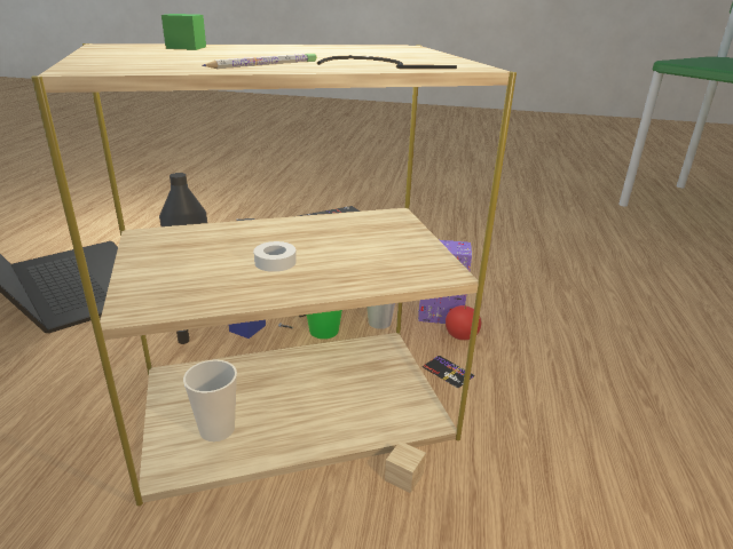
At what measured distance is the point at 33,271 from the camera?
1.286 meters

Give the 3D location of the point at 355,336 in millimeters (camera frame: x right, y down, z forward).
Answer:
(-22, 128, 1112)

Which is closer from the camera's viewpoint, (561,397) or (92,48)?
(92,48)

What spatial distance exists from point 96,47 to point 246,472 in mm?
606

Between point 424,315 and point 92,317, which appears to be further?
point 424,315

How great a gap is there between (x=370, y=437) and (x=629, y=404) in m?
0.470

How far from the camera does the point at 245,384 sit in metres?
0.948

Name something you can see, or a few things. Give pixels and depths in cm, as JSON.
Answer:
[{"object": "pencil", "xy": [261, 61], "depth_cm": 58.3}, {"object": "block", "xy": [183, 31], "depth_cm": 68.8}]

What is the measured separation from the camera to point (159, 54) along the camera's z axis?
650 millimetres

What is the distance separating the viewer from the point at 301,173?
205.7 centimetres

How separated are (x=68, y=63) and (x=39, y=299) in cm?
78.8

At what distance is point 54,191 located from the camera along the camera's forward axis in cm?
180.0

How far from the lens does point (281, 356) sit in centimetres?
102.4

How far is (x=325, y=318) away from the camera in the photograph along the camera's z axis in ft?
3.511

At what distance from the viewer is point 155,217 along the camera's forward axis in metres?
1.630

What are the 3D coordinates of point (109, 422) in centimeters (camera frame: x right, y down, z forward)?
(-41.5, 23.9, 87.7)

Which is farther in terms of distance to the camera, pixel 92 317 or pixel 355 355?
pixel 355 355

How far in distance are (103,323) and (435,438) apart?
0.513 metres
